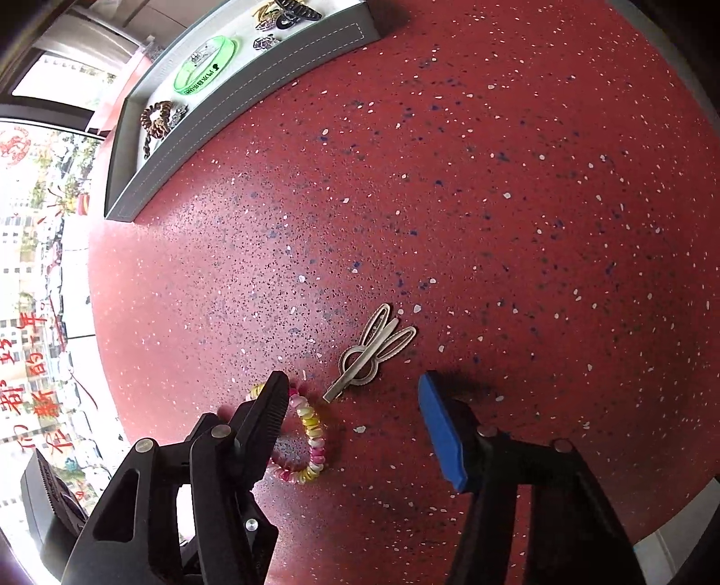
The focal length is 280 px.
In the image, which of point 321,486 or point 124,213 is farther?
point 124,213

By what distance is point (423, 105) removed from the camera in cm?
11.3

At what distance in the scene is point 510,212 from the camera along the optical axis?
0.345ft

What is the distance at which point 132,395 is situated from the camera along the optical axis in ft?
0.772

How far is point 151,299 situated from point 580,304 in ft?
0.999

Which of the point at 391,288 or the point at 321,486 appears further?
the point at 321,486

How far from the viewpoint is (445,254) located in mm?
118

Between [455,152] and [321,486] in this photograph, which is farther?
[321,486]

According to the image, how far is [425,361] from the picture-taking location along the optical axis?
0.124 m

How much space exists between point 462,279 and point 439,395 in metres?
0.052

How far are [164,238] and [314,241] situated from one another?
0.149m

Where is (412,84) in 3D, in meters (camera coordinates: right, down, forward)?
(0.033, -0.123, 0.114)

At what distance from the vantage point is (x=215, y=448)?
0.218ft

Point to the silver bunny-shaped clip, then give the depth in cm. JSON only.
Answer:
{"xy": [374, 349], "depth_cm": 13.0}

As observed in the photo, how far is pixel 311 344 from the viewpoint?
5.66 inches

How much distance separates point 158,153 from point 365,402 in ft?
0.744

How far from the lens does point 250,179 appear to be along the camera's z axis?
0.501 ft

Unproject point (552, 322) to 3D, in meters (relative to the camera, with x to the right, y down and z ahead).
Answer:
(0.090, 0.007, 0.101)
